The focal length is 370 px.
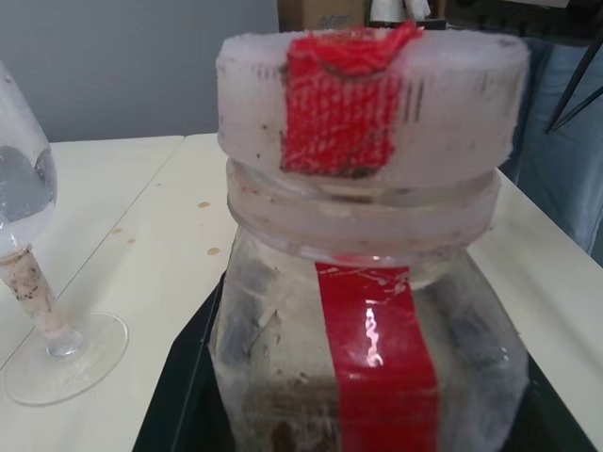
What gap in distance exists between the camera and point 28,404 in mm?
202

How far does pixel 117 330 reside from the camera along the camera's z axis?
242 millimetres

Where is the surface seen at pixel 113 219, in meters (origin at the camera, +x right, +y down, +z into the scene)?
(-0.187, -0.009, 0.368)

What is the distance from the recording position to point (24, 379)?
0.701 ft

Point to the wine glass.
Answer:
(37, 291)

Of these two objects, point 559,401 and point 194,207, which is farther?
point 194,207

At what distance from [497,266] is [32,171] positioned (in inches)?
11.85

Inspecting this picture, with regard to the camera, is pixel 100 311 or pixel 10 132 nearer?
pixel 10 132

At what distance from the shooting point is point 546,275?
270mm

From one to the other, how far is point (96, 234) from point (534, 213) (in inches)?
16.25

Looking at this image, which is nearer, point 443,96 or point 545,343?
point 443,96

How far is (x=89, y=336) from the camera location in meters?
0.24

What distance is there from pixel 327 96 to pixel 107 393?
0.22 meters

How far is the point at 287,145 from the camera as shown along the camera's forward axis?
6.6cm

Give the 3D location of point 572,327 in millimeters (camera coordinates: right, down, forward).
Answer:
(172, 62, 230)

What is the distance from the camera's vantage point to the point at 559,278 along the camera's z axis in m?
0.27

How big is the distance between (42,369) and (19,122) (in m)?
0.15

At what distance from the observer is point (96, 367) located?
0.718 ft
